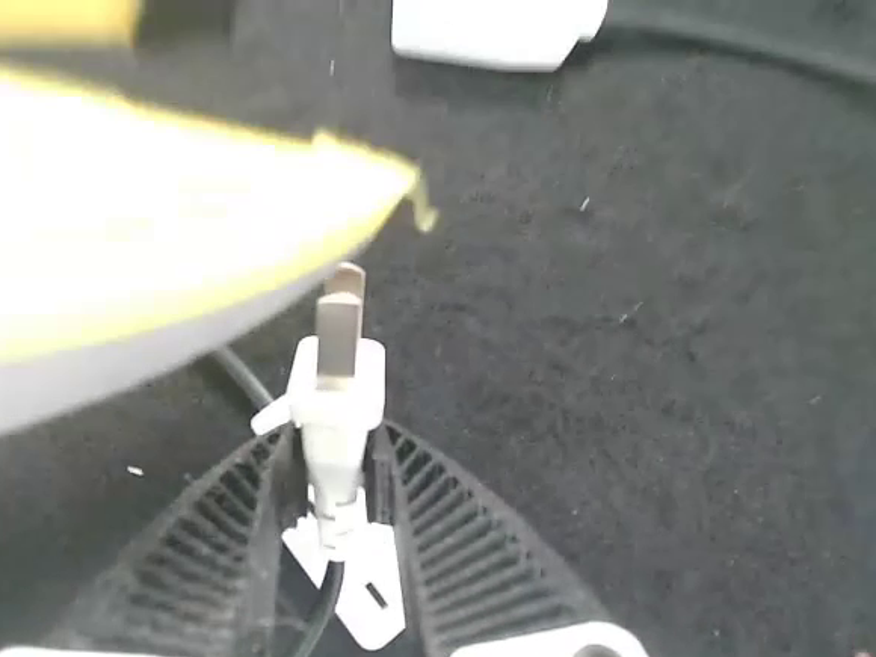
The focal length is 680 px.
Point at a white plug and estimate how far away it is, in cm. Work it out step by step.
Location: (484, 33)
Edges: (391, 36), (592, 36)
Apparent size = 592 - 391 = 201 px
Actual size ≈ 5.4 cm
Depth = focal length × actual size / apparent size = 680 × 5.4 / 201 = 18.3 cm
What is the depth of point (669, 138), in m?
0.196
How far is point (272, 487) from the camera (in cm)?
9.9
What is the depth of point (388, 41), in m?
0.190
